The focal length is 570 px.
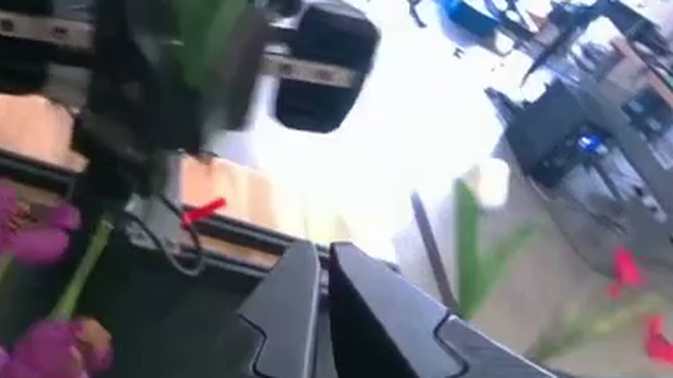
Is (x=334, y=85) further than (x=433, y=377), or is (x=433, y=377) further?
(x=334, y=85)

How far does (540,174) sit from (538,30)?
1855 mm

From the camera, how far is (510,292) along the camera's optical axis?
2528mm

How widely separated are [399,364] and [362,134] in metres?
2.63

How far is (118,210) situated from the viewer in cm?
50.5

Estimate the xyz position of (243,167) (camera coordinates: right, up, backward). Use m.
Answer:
(-0.120, 0.027, -0.718)

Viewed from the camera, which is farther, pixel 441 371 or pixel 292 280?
pixel 292 280

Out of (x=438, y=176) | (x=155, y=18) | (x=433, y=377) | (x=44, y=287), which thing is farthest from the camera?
(x=438, y=176)

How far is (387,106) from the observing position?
3059 mm

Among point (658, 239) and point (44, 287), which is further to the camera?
point (658, 239)

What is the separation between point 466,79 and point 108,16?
153.98 inches

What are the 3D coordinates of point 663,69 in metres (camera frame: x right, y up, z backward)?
(1.792, 0.662, -3.309)

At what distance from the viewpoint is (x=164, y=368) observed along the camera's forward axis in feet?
1.60

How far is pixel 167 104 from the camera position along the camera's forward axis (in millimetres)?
197

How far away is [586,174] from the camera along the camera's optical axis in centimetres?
366.0

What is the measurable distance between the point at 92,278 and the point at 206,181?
0.623 ft

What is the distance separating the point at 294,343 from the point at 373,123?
2793 mm

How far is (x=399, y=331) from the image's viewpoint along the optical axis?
72mm

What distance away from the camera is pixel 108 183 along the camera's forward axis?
1.520 ft

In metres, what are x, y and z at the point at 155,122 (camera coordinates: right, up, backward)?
(-0.067, 0.025, -0.203)

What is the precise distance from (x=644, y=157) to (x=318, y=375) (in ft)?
10.07

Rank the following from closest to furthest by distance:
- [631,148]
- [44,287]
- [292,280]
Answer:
[292,280] < [44,287] < [631,148]

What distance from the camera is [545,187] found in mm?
3500
